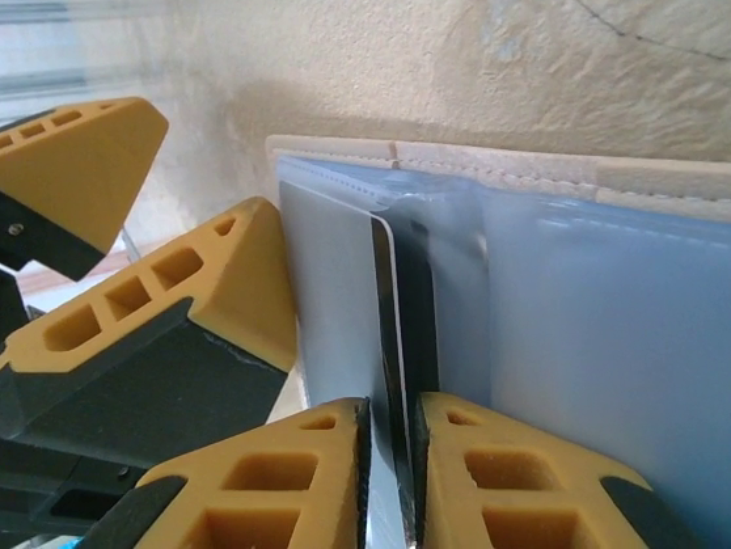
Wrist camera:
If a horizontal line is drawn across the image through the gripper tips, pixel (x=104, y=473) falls below it.
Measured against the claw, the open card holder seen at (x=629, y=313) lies right.
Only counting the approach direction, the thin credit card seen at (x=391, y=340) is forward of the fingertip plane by 7 mm.
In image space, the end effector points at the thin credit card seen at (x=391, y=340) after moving up.
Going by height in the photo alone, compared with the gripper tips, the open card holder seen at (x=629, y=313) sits higher.
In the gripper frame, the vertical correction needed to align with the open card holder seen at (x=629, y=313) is 36 mm up.
